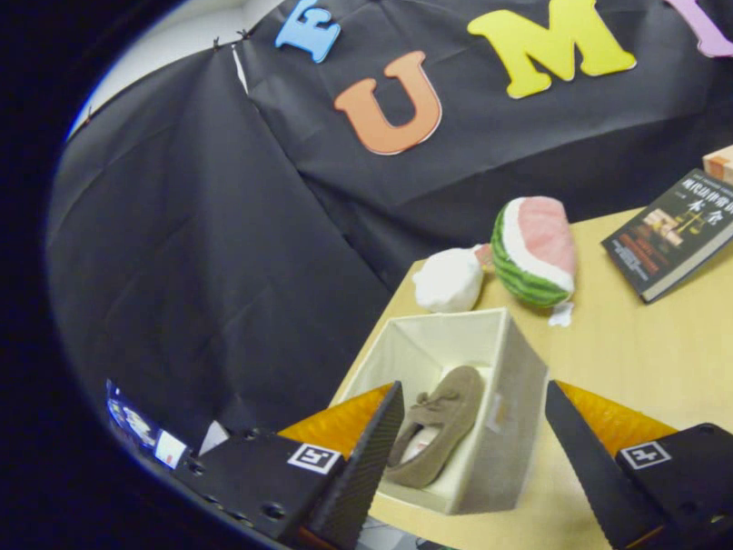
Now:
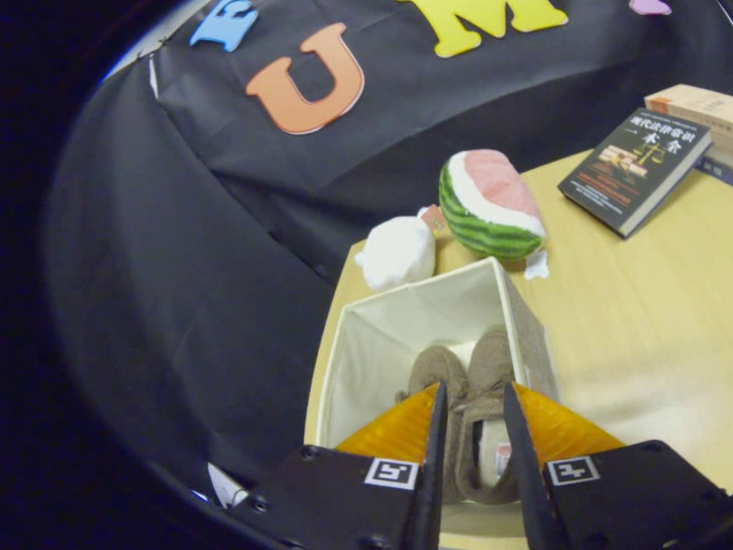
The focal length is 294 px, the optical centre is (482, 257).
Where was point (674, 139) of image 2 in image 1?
[717, 209]
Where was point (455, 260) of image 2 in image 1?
[496, 295]
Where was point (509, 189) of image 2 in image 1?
[551, 242]
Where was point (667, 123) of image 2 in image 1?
[716, 189]
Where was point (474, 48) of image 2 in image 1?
[544, 91]
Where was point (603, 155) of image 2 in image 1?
[648, 219]
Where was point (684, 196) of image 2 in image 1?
[718, 267]
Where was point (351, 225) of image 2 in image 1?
[418, 242]
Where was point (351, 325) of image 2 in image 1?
[390, 335]
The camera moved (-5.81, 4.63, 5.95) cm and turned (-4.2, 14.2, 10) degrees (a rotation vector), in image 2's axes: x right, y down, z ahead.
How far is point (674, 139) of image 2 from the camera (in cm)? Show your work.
In image 1: (717, 209)
Lens distortion: too large to triangulate
Estimated depth ≈ 38.1 cm
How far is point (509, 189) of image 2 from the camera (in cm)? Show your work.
In image 1: (551, 242)
Lens distortion: too large to triangulate
Estimated depth ≈ 44.7 cm
